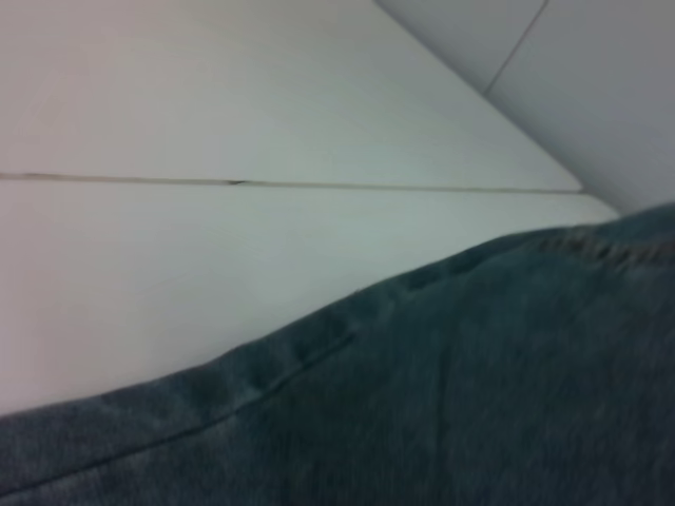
Range to the spot at (26, 138) (m)?
Answer:
0.305
Range to the spot at (534, 118) (m)?
Answer:
0.747
Range to the spot at (630, 130) (m)?
Answer:
0.674
Range to the spot at (311, 113) (m)?
Answer:
0.491
Range to the spot at (278, 215) (m)?
Answer:
0.359
Range to the spot at (189, 137) (m)?
Answer:
0.376
What depth does the camera see the spot at (267, 20) at (m)?
Answer:
0.604
